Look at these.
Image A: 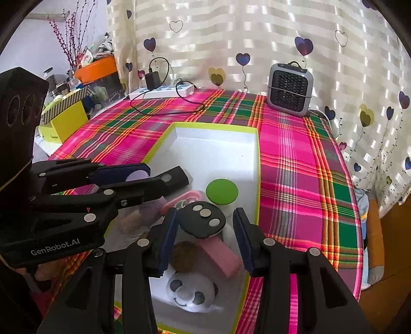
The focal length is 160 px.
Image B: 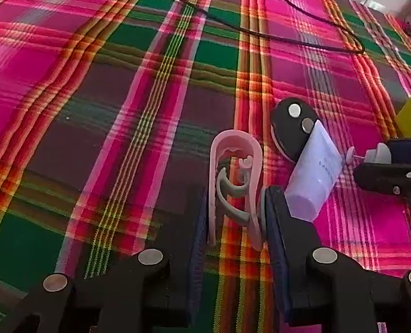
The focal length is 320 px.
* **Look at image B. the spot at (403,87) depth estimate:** 0.295 metres
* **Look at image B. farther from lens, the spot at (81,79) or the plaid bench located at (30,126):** the spot at (81,79)
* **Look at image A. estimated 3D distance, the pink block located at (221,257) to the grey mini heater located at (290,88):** 0.393 metres
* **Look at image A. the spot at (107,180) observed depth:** 0.124 metres
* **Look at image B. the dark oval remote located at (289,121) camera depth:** 0.191 metres
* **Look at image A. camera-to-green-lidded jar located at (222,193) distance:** 0.161 metres
